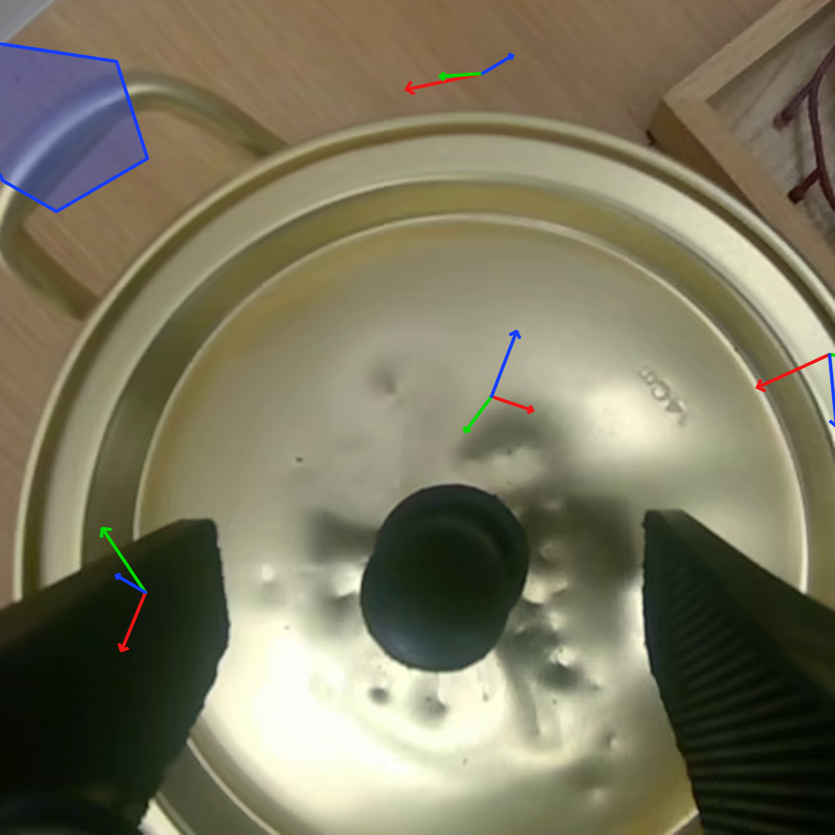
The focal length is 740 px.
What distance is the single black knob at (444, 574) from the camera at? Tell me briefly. Depth: 0.113 meters.
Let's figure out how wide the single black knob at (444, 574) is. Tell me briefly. Something like 0.024 meters.
